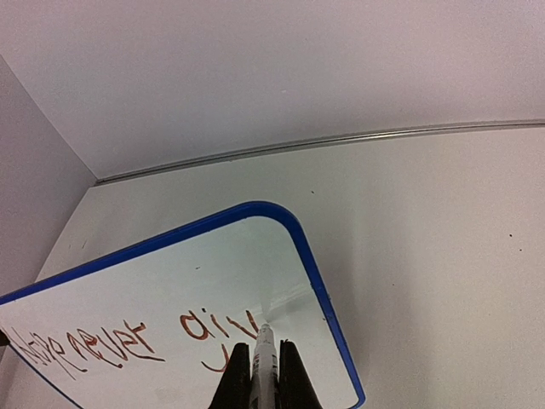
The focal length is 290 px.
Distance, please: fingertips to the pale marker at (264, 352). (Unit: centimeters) My estimate: 1.2 cm.
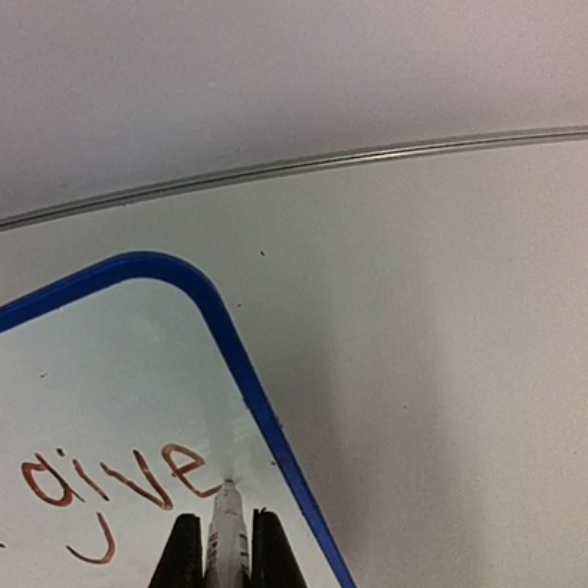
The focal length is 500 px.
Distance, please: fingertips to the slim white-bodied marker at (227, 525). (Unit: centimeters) My estimate: 0.9 cm.
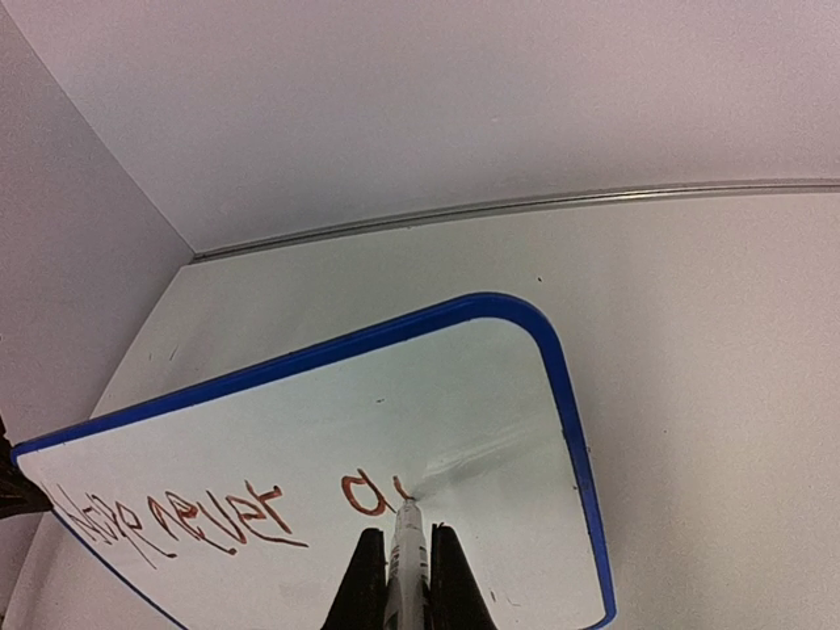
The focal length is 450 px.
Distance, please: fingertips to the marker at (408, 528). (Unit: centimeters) My estimate: 0.7 cm.
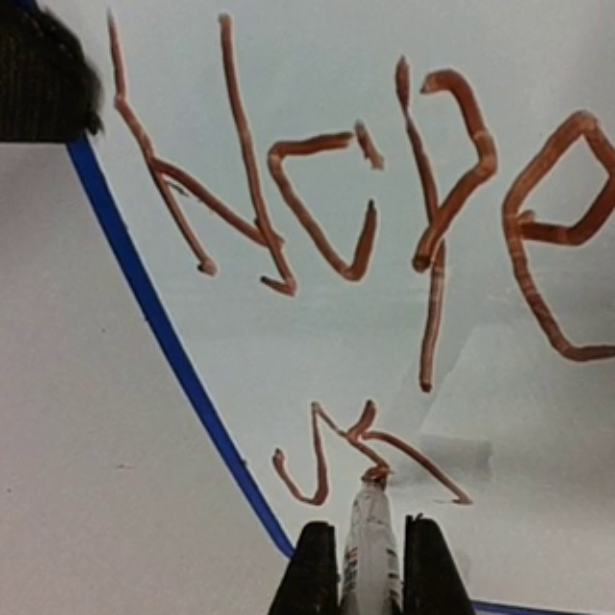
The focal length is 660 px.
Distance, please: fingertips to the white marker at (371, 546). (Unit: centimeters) My estimate: 0.3 cm.
